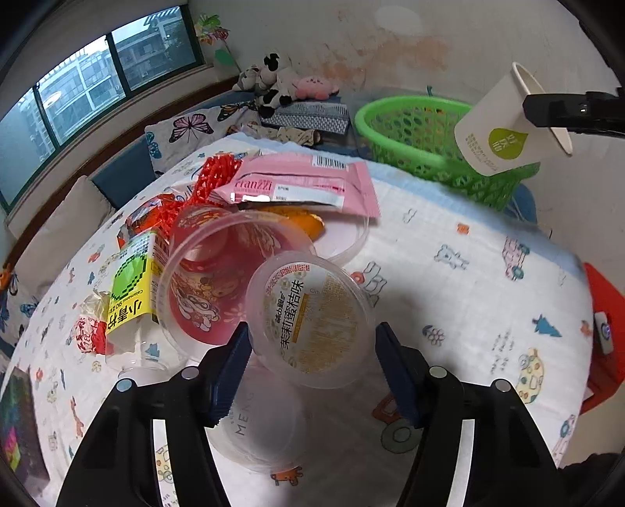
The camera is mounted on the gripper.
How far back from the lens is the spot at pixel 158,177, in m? 0.889
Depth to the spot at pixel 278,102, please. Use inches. 40.3
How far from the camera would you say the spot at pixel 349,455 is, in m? 0.097
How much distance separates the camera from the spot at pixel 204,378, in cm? 7.0
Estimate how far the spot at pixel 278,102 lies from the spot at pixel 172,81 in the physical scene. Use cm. 104.8
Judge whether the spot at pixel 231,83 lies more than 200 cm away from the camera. No
